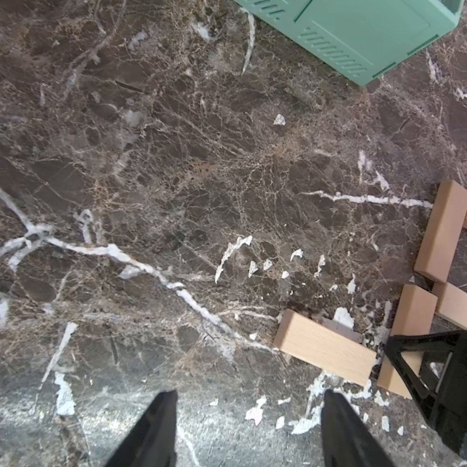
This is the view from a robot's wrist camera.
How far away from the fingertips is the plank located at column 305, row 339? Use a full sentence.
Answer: The plank located at column 305, row 339 sits 15.5 cm from the gripper's fingertips.
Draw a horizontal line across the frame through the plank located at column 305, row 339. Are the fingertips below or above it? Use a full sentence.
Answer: In the frame, the fingertips are below the plank located at column 305, row 339.
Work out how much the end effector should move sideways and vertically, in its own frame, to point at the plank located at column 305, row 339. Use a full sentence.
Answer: The in-plane displacement from the gripper axis to the plank located at column 305, row 339 amounts to 4.2 cm to the right and 9.0 cm down.
